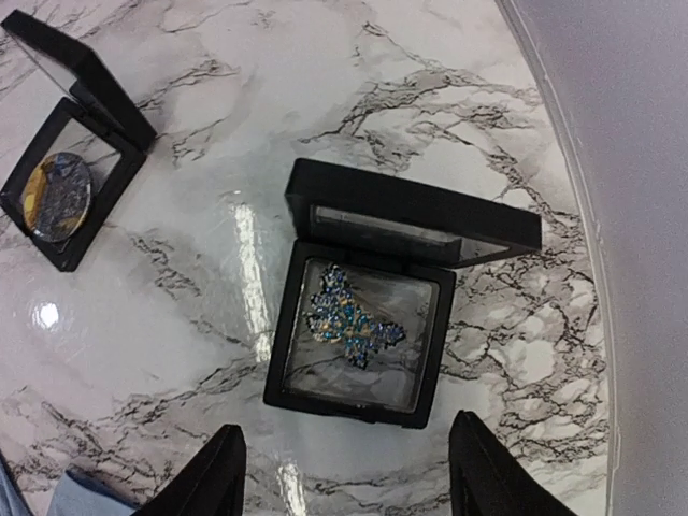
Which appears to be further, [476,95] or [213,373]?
[476,95]

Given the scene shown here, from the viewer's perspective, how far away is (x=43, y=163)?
5.46 inches

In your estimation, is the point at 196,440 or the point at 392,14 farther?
the point at 392,14

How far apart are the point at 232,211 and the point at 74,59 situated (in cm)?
9.2

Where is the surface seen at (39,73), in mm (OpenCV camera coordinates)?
(-186, -114, 162)

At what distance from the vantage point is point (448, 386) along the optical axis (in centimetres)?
15.6

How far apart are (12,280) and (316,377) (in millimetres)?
170

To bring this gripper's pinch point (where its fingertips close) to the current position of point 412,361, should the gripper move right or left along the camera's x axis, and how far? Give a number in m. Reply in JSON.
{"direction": "right", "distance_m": 0.033}

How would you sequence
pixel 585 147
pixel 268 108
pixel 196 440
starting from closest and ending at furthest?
1. pixel 196 440
2. pixel 268 108
3. pixel 585 147

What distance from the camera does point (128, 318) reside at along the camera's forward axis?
0.150 m

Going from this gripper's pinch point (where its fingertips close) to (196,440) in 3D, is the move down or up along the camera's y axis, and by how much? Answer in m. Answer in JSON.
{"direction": "down", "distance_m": 0.032}

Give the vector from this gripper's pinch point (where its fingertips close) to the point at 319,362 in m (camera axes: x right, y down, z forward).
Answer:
(-0.008, -0.006, 0.060)

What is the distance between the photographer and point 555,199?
0.562ft

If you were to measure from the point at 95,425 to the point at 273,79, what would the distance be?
193 mm

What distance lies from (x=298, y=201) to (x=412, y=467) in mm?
133

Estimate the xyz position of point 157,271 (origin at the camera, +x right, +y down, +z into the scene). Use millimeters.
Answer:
(-79, 7, 154)

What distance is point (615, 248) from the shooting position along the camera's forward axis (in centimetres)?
17.7

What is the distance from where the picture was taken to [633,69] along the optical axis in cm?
15.3

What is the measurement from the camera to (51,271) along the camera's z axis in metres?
0.149

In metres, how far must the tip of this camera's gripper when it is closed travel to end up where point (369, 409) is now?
0.055

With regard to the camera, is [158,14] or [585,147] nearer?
[158,14]

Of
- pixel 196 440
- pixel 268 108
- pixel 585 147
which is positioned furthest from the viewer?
pixel 585 147

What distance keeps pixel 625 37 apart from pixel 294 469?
301mm

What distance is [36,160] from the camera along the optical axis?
0.150m

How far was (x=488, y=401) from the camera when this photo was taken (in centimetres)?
15.6

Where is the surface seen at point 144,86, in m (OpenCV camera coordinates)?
(-0.100, -0.089, 0.164)

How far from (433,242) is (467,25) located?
0.161 meters
